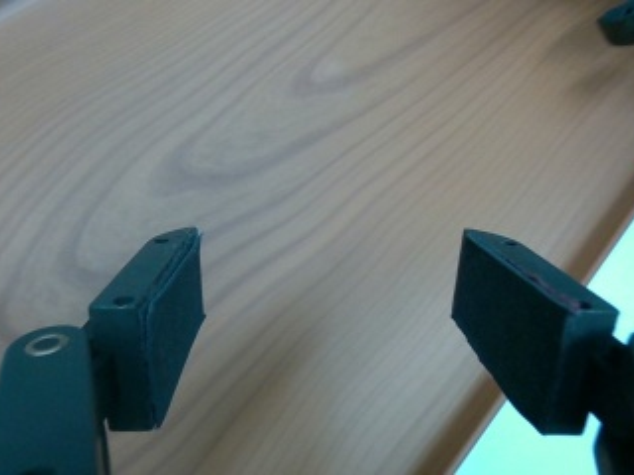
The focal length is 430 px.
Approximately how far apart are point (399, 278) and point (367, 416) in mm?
54

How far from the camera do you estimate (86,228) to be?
0.157m

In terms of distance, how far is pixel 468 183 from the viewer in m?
0.196

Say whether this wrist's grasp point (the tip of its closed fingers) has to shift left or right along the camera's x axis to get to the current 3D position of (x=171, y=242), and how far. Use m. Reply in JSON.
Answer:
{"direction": "left", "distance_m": 0.034}

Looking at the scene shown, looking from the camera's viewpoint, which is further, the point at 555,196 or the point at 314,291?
the point at 555,196

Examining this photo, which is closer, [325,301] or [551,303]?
[551,303]

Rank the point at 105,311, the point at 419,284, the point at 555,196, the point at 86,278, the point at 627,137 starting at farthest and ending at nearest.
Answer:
1. the point at 627,137
2. the point at 555,196
3. the point at 419,284
4. the point at 86,278
5. the point at 105,311

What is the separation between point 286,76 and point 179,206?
0.079 metres

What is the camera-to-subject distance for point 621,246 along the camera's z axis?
202 millimetres

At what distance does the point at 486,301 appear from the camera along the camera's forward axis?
0.092 metres

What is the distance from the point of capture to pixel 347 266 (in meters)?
0.172

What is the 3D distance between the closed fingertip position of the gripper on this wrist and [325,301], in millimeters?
55

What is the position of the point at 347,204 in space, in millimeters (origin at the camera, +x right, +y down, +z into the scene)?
(12, -14, 181)

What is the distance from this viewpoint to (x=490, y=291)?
0.298ft

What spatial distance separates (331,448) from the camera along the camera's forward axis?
15.0 centimetres

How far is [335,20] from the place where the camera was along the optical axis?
21.1cm

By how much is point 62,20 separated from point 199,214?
11.1 cm

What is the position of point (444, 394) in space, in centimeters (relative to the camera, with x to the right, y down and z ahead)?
(4.8, 5.9, 16.4)

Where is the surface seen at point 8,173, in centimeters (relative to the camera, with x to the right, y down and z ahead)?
(-11.9, -2.5, 15.7)

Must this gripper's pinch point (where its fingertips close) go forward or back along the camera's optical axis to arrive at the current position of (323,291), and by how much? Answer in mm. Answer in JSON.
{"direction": "forward", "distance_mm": 53}

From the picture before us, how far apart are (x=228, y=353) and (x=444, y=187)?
0.378ft

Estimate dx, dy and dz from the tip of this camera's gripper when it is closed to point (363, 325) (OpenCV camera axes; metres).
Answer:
(0.016, 0.026, 0.052)

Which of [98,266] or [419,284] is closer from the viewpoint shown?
[98,266]

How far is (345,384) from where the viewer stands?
0.158 metres

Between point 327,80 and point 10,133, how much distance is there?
135 millimetres

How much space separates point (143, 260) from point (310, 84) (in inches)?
5.45

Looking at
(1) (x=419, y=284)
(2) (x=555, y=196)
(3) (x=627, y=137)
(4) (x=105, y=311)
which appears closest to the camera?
(4) (x=105, y=311)
